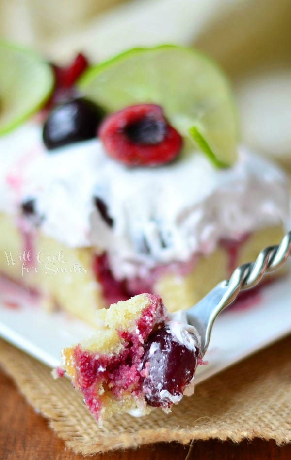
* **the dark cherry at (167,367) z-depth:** 188 mm.
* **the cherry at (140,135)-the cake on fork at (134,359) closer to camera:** The cake on fork.
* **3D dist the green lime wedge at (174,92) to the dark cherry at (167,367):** 127 mm.
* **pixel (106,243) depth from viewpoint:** 264 mm.
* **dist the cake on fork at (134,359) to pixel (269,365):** 57 mm.
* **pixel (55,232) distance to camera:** 272 mm.
